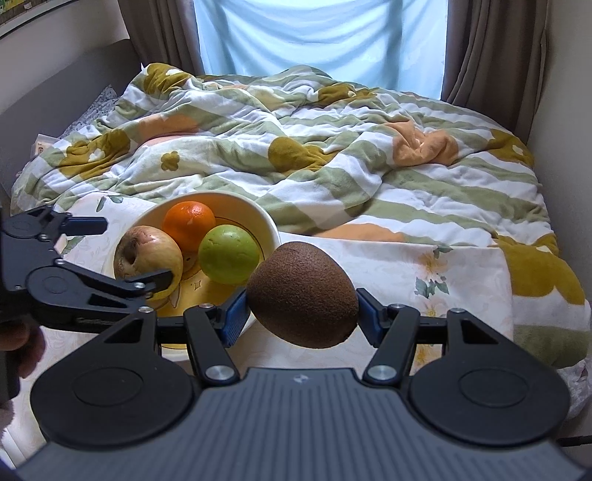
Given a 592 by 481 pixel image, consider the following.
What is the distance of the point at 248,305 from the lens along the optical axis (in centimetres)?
12.0

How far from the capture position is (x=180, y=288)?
250 mm

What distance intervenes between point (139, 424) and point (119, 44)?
1.794 m

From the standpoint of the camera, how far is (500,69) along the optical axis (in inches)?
29.83

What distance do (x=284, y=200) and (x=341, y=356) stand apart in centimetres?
34.4

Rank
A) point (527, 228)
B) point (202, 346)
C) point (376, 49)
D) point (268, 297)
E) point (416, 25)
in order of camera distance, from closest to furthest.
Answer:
point (202, 346)
point (268, 297)
point (527, 228)
point (416, 25)
point (376, 49)

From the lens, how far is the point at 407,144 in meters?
0.658

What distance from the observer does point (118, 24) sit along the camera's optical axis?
1.010 metres

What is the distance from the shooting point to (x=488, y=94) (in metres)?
0.864

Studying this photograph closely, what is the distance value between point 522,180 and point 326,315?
754mm

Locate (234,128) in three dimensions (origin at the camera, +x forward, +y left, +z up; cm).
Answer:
(78.6, 19.7, 30.0)

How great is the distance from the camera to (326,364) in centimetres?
20.0

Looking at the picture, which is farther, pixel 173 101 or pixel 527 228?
pixel 173 101

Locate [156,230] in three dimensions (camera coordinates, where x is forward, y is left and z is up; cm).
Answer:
(22.6, 12.9, -0.3)

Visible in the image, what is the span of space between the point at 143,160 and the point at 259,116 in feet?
1.225

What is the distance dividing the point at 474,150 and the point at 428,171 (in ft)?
0.665

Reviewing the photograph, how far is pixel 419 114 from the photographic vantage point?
2.677 feet

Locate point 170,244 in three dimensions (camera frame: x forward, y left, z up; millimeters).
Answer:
(225, 114, -15)

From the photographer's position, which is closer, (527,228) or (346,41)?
(527,228)

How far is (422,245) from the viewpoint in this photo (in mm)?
270

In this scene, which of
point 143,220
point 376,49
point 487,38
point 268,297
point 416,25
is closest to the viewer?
point 268,297

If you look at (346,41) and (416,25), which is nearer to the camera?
(416,25)

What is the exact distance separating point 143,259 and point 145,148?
0.706 meters
